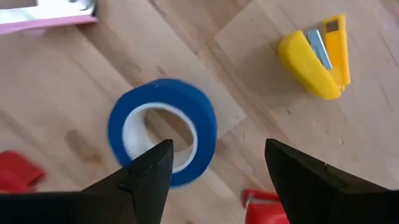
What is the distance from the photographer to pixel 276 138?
130mm

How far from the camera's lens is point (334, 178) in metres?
0.06

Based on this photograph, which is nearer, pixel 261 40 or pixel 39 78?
pixel 261 40

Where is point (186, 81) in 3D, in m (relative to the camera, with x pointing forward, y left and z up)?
(0.127, 0.010, 0.019)

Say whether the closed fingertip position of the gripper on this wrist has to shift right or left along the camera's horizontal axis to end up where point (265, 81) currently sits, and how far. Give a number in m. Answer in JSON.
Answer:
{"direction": "right", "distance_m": 0.027}

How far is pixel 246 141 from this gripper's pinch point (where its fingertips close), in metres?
0.03

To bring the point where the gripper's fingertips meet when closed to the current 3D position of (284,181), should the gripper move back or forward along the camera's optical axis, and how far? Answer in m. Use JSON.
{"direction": "back", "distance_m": 0.024}

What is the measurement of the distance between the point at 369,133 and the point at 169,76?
128 mm

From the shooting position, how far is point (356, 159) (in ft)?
0.41

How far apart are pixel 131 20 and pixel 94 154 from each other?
102mm

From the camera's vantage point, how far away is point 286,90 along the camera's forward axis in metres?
0.12

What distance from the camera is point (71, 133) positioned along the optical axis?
0.15 meters

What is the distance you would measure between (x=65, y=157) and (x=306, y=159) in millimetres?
169

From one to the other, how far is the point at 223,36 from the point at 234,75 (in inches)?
0.93

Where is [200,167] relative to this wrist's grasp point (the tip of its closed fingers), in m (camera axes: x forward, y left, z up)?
(0.006, 0.012, -0.013)

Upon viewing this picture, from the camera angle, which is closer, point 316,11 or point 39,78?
point 316,11

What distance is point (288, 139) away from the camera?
129mm

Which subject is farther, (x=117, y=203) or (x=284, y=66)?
(x=284, y=66)

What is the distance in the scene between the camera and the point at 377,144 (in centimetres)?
12.2

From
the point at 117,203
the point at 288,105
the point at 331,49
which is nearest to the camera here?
the point at 117,203

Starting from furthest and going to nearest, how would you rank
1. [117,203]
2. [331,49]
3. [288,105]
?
[288,105]
[331,49]
[117,203]

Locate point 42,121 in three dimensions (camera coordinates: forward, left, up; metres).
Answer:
(0.151, 0.121, -0.007)

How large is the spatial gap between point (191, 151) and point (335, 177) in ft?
0.23

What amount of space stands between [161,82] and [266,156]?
0.233ft

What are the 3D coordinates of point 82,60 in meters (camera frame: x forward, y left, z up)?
(0.132, 0.079, 0.034)

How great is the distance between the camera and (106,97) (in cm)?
13.8

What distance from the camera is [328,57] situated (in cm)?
9.9
